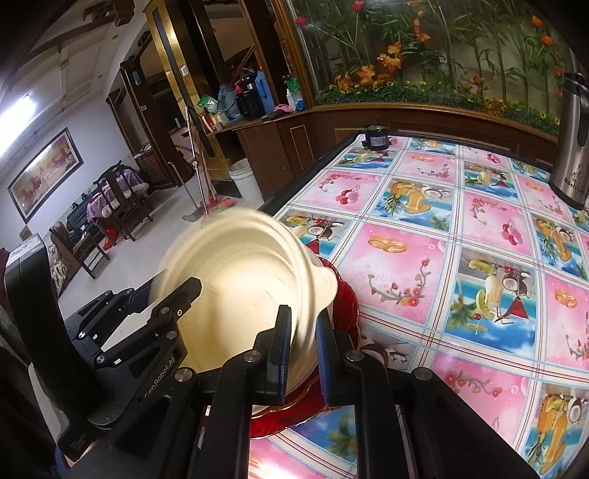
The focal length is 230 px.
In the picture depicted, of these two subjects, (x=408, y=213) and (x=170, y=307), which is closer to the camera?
(x=170, y=307)

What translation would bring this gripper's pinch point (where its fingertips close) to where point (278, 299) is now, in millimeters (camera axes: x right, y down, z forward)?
(-18, -2, 42)

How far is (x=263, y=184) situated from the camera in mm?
1788

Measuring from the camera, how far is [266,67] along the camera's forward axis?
112.0 cm

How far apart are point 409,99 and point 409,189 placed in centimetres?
100.9

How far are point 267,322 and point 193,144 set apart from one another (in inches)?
85.11

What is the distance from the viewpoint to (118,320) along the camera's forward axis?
138mm

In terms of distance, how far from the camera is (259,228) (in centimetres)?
15.9

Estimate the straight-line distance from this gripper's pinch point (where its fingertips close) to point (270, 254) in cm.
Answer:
6.5

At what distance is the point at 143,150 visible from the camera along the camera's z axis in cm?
309.2

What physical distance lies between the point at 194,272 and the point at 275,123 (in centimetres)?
140.1

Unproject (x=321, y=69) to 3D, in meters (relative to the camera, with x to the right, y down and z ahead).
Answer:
(0.132, -1.156, 1.073)

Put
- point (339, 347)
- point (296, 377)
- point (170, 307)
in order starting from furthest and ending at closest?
point (170, 307)
point (296, 377)
point (339, 347)

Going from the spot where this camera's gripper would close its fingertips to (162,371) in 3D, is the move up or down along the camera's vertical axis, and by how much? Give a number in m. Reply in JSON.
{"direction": "down", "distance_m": 0.023}

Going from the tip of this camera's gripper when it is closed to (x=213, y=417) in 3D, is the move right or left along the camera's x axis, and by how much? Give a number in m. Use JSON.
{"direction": "left", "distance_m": 0.025}

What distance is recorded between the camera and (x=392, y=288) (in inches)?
9.36

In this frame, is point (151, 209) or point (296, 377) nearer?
point (296, 377)

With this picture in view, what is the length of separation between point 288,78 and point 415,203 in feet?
4.404

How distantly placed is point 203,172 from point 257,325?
7.260 feet

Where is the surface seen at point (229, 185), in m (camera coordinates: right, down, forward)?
(-0.721, -0.694, 2.166)

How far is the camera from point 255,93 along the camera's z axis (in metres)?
1.320

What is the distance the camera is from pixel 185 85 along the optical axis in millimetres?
1433

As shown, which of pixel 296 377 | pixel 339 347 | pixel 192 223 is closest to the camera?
pixel 339 347

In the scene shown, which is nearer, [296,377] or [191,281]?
[296,377]

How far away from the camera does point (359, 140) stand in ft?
1.880

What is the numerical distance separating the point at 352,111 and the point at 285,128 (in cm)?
45.4

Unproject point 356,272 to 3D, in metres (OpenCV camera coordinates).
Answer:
(0.068, 0.022, 0.268)
